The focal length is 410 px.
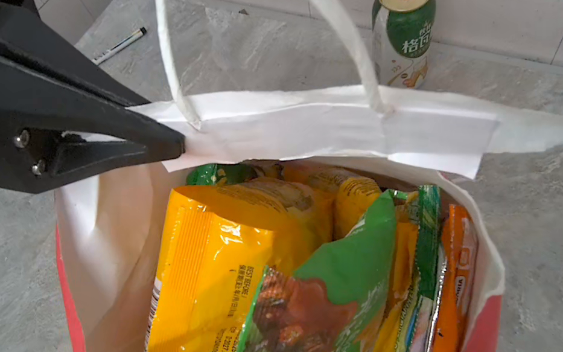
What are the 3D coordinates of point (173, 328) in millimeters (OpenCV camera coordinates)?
(-60, 80, 222)

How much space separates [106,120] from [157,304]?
10.3 centimetres

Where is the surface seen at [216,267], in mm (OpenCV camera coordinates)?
(-35, 46, 213)

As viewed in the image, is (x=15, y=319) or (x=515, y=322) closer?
(x=515, y=322)

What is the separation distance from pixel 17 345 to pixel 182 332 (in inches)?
13.54

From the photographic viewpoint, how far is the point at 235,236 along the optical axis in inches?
8.20

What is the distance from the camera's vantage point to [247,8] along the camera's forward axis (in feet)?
2.181

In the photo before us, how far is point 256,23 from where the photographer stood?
634 mm

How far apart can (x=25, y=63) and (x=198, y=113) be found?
71mm

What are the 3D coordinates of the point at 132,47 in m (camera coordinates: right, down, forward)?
(-0.241, -0.191, 0.667)

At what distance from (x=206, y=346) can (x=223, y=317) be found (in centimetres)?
2.0

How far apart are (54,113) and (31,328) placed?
1.310 ft

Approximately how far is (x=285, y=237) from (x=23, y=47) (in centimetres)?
14.1

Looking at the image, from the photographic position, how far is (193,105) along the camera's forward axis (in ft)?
0.577

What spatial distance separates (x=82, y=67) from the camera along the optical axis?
0.172 metres

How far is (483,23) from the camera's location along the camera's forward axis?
51.1 centimetres

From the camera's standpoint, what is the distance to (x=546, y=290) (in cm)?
36.4

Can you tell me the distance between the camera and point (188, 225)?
0.698 feet

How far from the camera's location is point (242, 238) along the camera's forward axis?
20.8 cm
